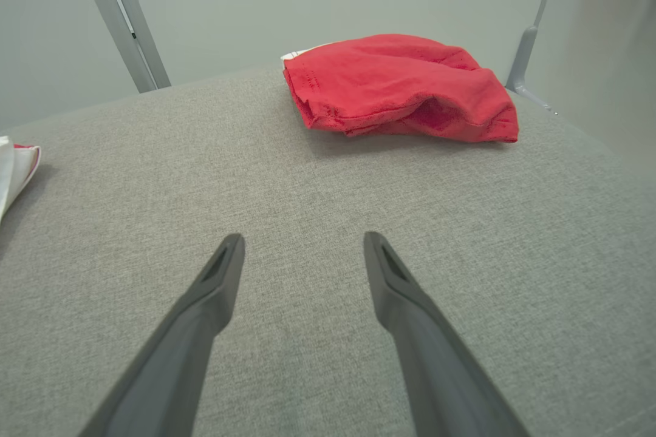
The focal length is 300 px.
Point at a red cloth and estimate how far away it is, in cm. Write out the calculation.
Position in the image: (382, 84)
Edge pixels: (287, 81), (506, 92)
Apparent size = sqrt((506 - 287)^2 + (92 - 81)^2) = 219 px
Actual size ≈ 16.1 cm
Depth = focal length * actual size / apparent size = 300 * 16.1 / 219 = 22.1 cm
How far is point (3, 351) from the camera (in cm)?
15.0
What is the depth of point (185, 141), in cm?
26.3
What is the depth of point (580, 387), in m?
0.12
